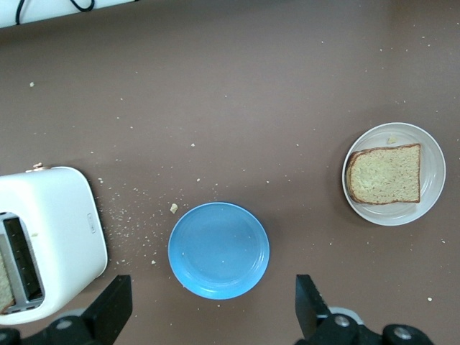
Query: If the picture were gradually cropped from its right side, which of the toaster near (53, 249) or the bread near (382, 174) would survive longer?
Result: the toaster
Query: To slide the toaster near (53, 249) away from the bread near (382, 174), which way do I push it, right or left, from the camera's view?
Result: left
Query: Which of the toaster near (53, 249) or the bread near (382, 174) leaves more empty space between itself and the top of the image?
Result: the toaster
